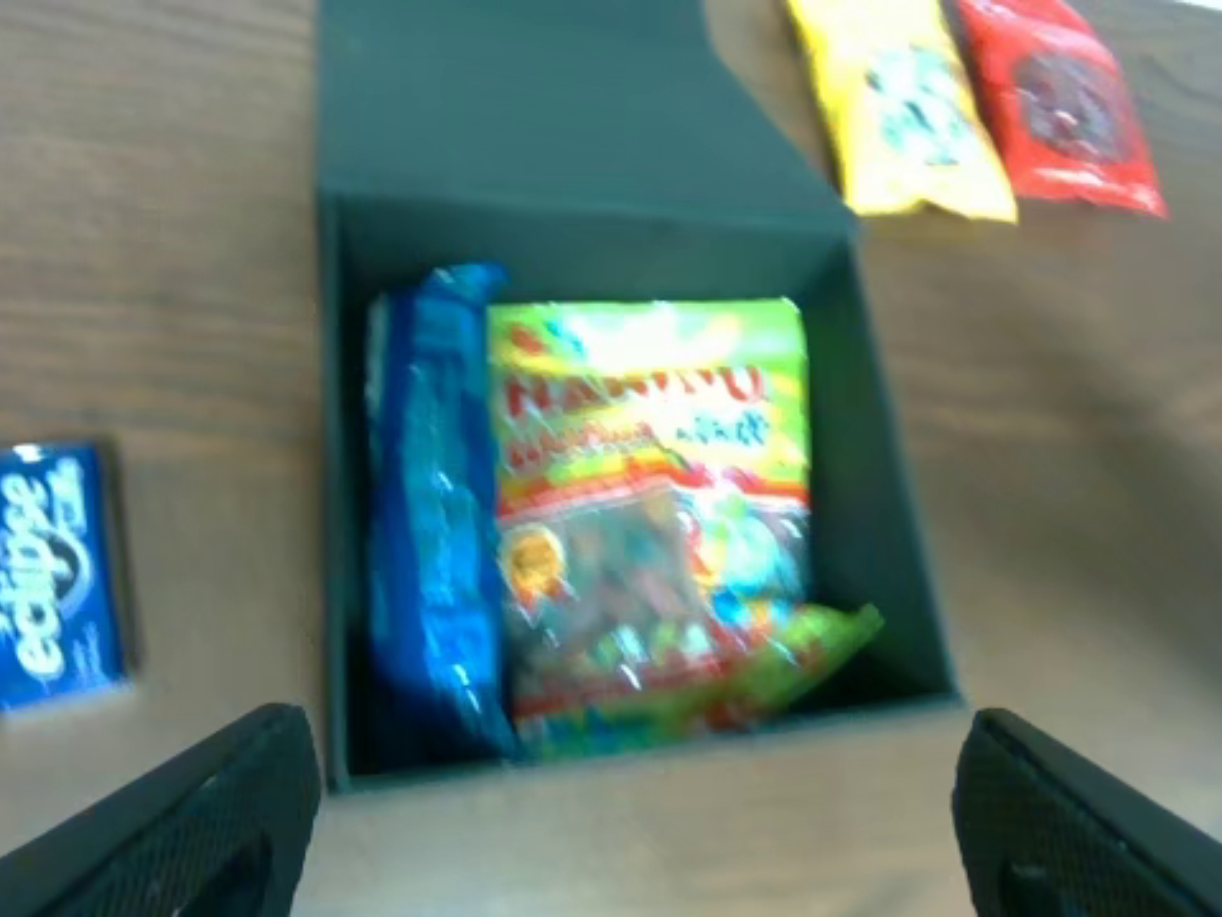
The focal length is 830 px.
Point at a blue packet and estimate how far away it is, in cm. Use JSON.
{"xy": [434, 533], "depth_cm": 27.0}
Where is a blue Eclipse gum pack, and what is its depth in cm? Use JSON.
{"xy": [31, 508], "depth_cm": 25.5}
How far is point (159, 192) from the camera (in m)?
0.326
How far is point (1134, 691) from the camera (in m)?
0.394
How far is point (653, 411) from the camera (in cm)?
33.2
